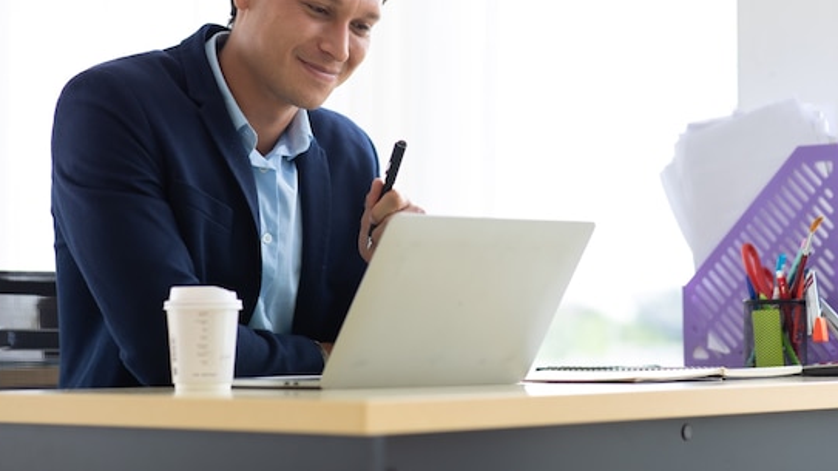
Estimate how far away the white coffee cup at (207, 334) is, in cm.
298.6
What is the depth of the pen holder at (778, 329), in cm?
377.9
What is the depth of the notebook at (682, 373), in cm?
340.2
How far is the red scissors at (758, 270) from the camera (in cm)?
389.9
